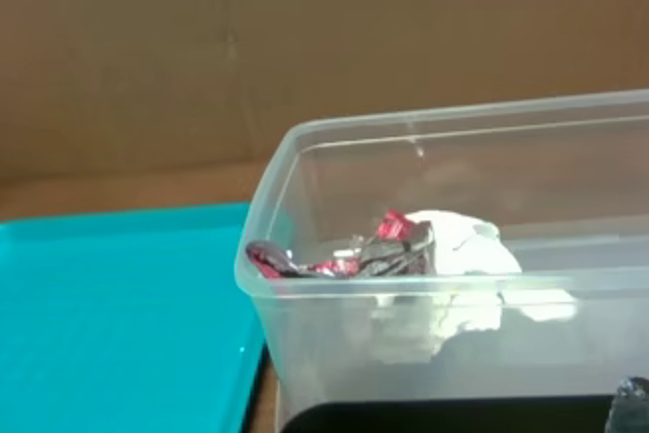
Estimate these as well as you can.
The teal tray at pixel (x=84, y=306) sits 15.6in from the gripper's fingertips.
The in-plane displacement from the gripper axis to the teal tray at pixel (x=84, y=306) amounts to 6.0in to the left and 8.1in down.
